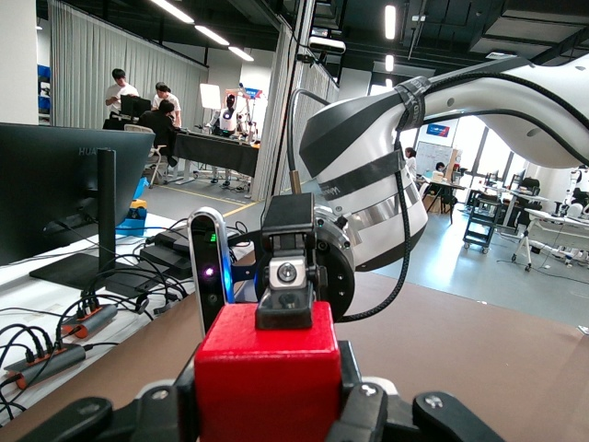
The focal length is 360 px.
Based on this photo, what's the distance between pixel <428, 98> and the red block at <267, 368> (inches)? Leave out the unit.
14.6

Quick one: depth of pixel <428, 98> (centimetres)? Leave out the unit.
39.6

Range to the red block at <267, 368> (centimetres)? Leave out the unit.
11.8

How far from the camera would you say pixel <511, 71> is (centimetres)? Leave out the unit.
38.8

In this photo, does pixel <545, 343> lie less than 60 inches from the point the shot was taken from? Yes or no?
yes

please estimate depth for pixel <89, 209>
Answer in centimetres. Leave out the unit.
94.8

